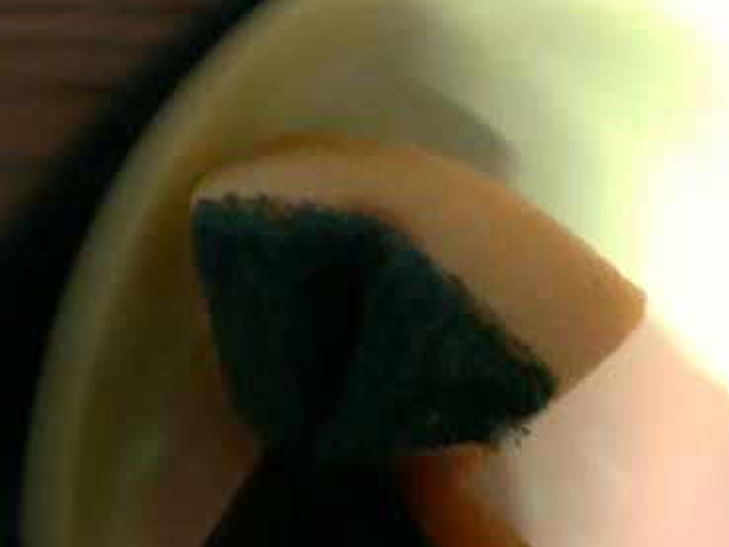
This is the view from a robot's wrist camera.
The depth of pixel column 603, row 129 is 12 centimeters.
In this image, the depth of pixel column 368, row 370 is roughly 8 centimeters.
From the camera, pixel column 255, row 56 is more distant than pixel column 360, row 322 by 3 centimeters.
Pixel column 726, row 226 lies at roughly 13 centimeters from the camera.
